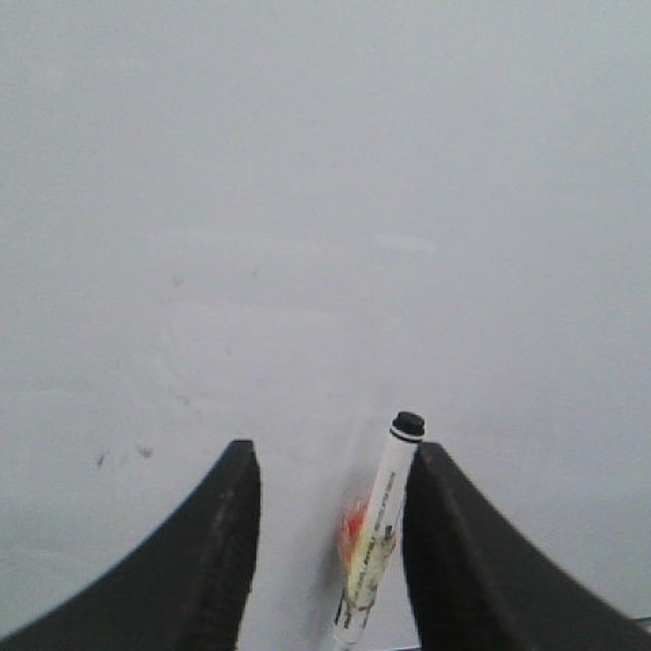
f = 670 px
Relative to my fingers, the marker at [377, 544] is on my right.
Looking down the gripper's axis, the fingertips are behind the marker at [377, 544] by 6.1in.
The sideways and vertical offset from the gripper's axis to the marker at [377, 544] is 0.8in right and 5.7in down.
